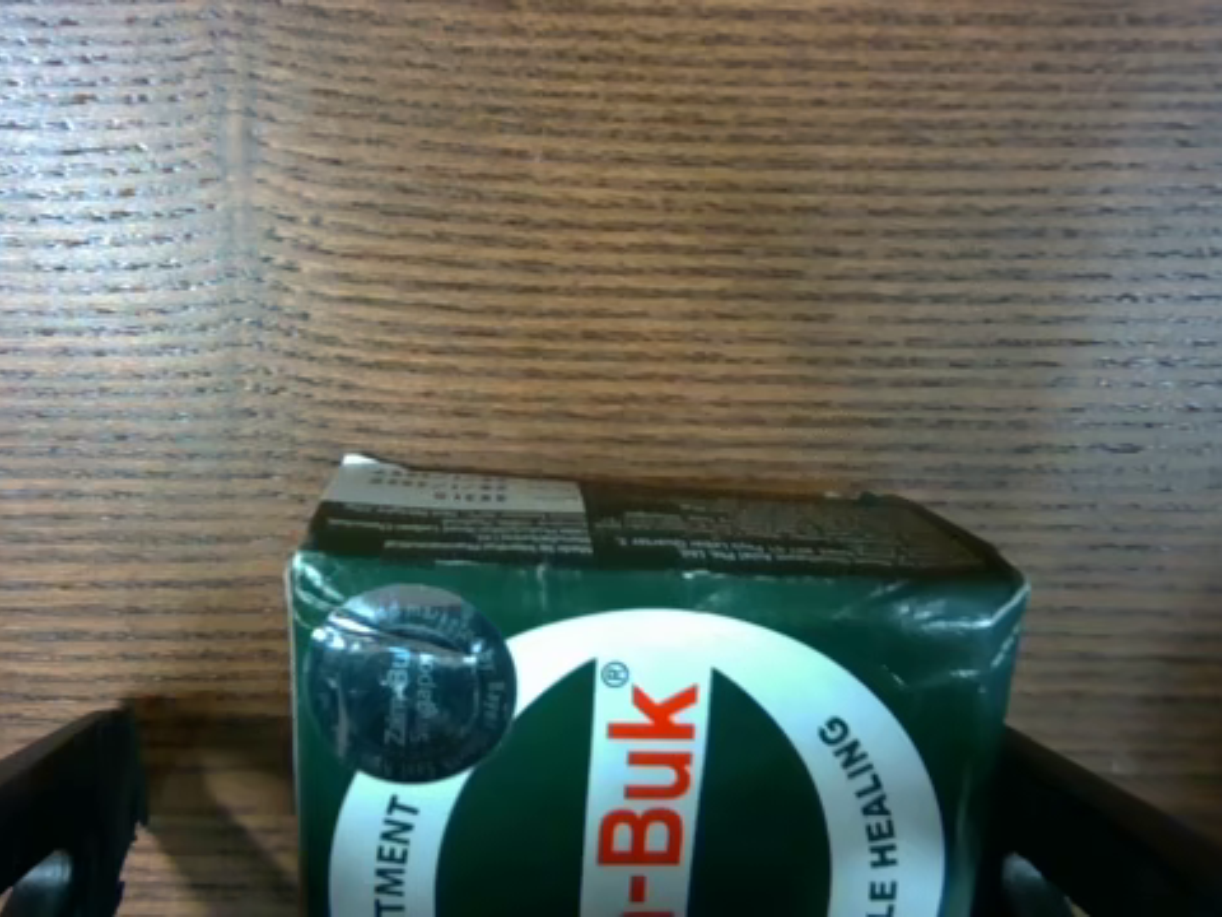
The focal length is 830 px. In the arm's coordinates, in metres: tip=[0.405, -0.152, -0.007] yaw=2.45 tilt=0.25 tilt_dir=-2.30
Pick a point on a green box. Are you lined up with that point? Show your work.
Green box: pixel (653, 689)
Where the gripper would land: (535, 753)
Gap right in the image ~ 0.010 m
Gap up in the image ~ 0.018 m
Image right, in the arm's axes = (cos(yaw), sin(yaw)) = (cos(2.45), sin(2.45)) = (-0.770, 0.638)
Image up, in the arm's axes = (-sin(yaw), cos(yaw)) = (-0.638, -0.770)
Move = gap right * image right + gap up * image up = 0.010 * (-0.770, 0.638) + 0.018 * (-0.638, -0.770) = (-0.019, -0.007) m
Target = tip + move = (0.405, -0.152) + (-0.019, -0.007) = (0.386, -0.159) m
Length of the move = sqrt((-0.019)**2 + (-0.007)**2) = 0.02025 m
Lined up (within 0.02 m)? 0.02025 >= 0.02, so no
